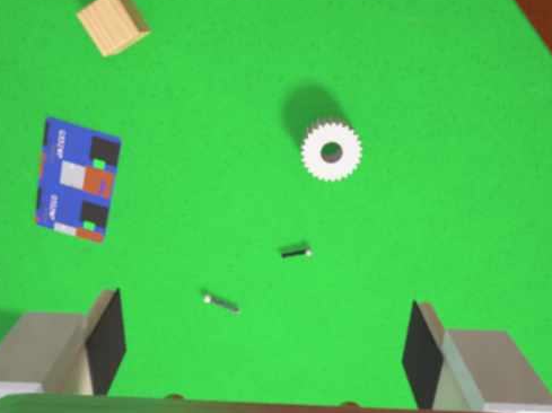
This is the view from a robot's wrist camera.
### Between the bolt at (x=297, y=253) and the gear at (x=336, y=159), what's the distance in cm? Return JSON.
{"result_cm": 8.0}

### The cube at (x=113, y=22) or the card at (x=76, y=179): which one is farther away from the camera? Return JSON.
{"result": "card"}

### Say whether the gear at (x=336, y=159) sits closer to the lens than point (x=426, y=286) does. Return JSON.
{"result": true}

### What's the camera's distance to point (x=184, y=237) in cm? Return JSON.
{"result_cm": 35.1}

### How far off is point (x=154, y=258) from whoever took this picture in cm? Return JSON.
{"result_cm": 35.9}

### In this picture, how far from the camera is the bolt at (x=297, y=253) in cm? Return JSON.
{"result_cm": 34.7}

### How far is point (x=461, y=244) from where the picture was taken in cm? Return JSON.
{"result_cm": 34.5}

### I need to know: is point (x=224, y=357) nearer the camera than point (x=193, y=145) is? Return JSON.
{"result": false}

